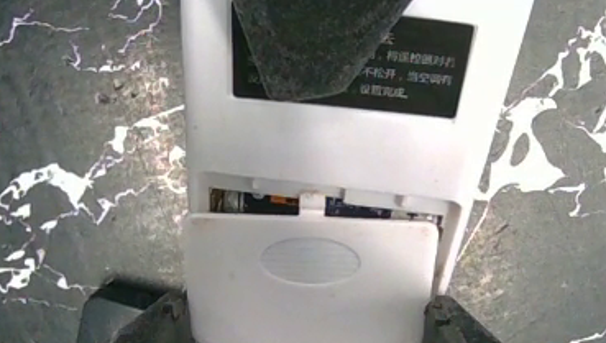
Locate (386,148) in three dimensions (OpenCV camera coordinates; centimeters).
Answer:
(1.4, -0.4, 12.1)

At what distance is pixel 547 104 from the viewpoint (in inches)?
8.06

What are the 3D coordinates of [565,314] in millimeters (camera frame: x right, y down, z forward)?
(82, 44, 214)

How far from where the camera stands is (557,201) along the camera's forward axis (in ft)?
0.686

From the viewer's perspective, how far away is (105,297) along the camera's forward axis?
209mm

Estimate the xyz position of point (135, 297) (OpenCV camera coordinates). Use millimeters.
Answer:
(-49, 38, 212)

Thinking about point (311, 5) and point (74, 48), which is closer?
point (311, 5)

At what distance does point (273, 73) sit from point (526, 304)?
0.140 metres

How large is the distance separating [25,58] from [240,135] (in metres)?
0.113

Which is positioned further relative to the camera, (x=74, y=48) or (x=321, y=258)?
(x=74, y=48)

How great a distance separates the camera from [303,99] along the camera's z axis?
0.387 feet

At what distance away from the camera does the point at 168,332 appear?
11.9 centimetres

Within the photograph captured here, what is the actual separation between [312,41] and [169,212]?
4.79 inches

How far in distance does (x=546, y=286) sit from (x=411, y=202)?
0.103m

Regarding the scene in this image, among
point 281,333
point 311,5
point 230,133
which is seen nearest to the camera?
point 311,5

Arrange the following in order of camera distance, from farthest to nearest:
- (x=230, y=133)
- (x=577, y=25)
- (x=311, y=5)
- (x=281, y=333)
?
(x=577, y=25) → (x=281, y=333) → (x=230, y=133) → (x=311, y=5)

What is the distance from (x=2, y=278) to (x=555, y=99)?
174 millimetres

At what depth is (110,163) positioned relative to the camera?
21.3 centimetres

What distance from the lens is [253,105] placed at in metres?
0.119

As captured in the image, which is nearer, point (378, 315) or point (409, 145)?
point (409, 145)

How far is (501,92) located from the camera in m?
0.114

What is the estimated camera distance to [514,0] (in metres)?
0.105

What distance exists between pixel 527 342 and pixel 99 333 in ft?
0.427
